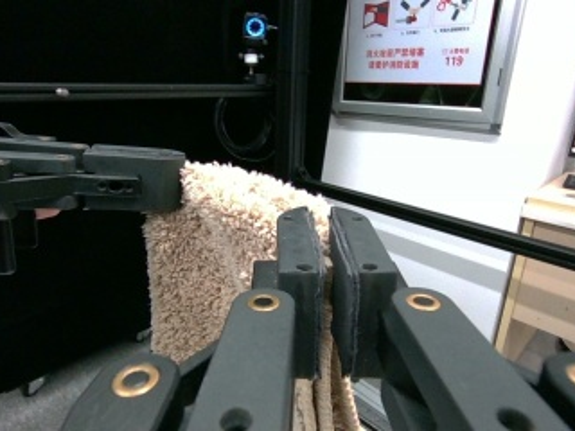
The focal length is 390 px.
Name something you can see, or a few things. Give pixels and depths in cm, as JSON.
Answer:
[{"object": "towel", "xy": [220, 243], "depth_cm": 16.3}]

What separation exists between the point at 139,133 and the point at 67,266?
498 mm

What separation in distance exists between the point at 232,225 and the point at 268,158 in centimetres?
133.1

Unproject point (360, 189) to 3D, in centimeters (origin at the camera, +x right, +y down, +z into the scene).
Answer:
(28.5, -10.2, 153.3)

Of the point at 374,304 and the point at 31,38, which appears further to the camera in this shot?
the point at 31,38

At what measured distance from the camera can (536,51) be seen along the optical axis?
108.9cm

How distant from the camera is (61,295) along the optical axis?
128.1 cm

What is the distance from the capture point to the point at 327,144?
1.604 metres

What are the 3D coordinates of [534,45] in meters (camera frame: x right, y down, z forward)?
(0.686, -0.471, 1.079)

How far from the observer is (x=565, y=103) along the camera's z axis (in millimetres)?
1249

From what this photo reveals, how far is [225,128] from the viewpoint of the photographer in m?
1.373

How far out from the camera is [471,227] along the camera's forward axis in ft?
3.186

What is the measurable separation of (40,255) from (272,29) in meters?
1.035

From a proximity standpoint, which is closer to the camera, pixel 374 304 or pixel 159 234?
pixel 374 304

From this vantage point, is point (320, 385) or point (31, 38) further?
point (31, 38)

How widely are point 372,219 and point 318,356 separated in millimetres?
1497

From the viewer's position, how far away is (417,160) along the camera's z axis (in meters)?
1.337

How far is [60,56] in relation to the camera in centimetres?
96.7
